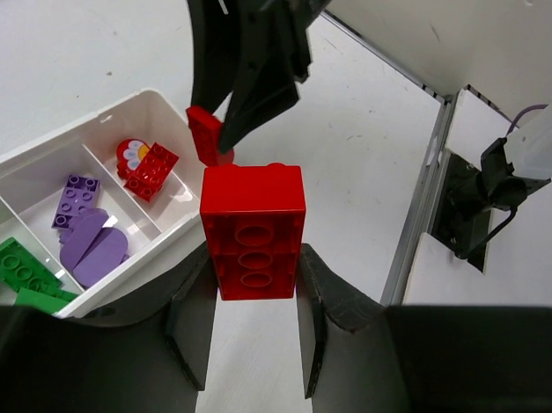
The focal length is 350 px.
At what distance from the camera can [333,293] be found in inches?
3.53

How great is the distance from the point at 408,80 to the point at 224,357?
0.630m

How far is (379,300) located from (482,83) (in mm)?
563

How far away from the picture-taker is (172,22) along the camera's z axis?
0.538m

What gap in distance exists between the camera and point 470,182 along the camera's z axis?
0.567 meters

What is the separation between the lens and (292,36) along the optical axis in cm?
23.5

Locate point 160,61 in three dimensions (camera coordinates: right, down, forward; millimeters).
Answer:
(-168, -212, 501)

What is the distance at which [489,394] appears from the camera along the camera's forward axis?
0.096 ft

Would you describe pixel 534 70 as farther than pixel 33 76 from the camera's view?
Yes

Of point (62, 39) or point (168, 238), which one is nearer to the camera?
point (168, 238)

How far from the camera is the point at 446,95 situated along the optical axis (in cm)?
77.8

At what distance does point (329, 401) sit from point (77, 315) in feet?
0.936

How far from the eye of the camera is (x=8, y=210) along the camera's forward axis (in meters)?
0.335

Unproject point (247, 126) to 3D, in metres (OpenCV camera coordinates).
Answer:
(-0.023, -0.065, 0.282)

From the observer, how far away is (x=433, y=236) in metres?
0.558

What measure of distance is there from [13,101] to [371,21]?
2.219 feet

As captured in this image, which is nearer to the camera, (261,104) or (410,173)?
(261,104)

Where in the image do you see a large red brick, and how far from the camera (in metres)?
(253, 227), 0.116 metres
